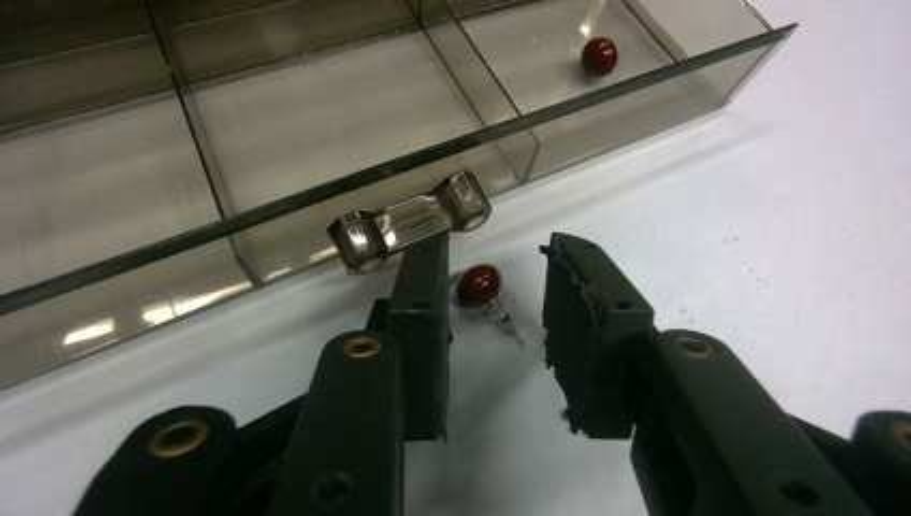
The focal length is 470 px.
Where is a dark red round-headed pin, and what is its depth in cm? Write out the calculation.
Pixel: (598, 59)
Edge pixels: (581, 56), (617, 56)
Size in the image = 617 − 581 = 36 px
Actual size ≈ 1.1 cm
Depth = focal length × actual size / size in the image = 470 × 1.1 / 36 = 14.4 cm
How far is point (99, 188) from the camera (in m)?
0.12
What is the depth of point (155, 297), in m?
0.10
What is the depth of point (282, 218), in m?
0.09
